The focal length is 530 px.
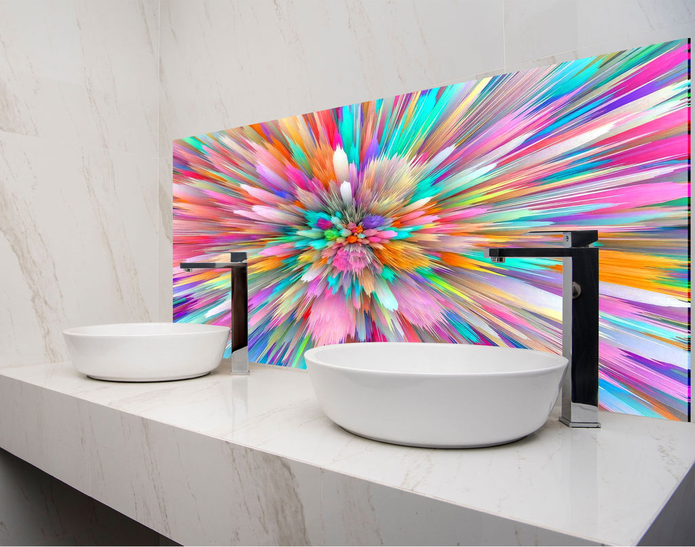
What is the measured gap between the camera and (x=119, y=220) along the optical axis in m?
1.85

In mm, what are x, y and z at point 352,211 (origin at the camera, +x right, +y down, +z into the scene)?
(14, -166, 1408)

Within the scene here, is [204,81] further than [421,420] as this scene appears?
Yes

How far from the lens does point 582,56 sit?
1.09 metres

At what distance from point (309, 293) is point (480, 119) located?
0.64m

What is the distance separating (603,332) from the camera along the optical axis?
106 cm

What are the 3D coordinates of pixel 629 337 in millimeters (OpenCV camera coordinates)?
(553, 126, 1030)

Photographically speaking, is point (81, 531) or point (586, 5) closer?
point (586, 5)

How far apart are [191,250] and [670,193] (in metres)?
1.41

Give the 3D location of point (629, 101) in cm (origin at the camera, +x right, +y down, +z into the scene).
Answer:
(55, -34, 103)

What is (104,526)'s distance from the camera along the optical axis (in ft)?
5.90

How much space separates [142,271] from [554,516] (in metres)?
1.67

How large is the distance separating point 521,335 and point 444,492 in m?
0.57

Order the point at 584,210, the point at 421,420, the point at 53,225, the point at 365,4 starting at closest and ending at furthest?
the point at 421,420, the point at 584,210, the point at 365,4, the point at 53,225

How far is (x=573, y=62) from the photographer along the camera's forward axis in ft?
3.57

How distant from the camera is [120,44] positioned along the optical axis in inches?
74.0

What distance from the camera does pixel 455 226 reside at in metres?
1.24

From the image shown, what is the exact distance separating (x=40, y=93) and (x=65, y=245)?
1.58 feet

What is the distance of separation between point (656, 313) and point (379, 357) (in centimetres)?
56

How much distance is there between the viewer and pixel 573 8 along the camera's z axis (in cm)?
110

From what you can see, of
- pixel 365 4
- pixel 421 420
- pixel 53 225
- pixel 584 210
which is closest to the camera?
pixel 421 420

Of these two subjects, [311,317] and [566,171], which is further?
[311,317]

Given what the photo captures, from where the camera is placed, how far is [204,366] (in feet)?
4.63
